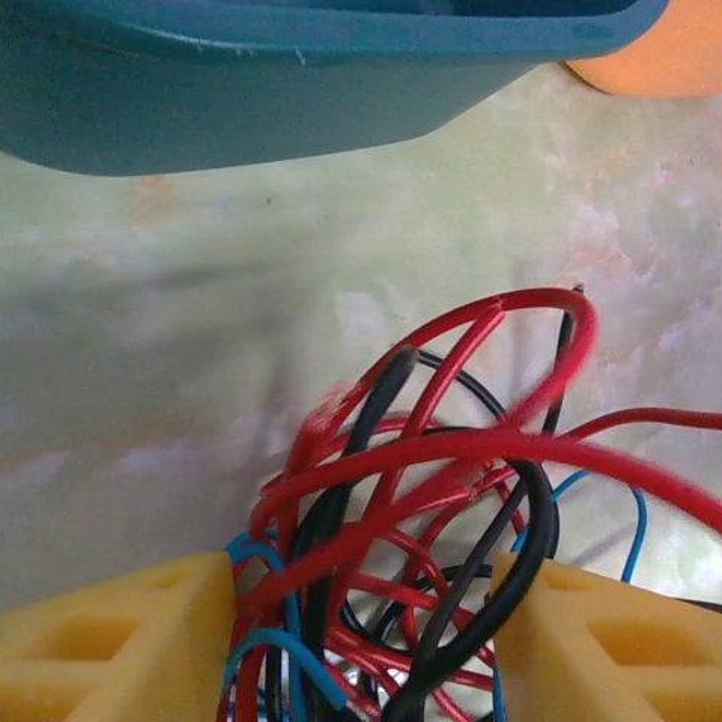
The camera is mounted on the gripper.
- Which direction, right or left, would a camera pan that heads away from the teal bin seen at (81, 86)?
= right
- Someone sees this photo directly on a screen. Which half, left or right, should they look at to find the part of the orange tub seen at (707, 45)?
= right
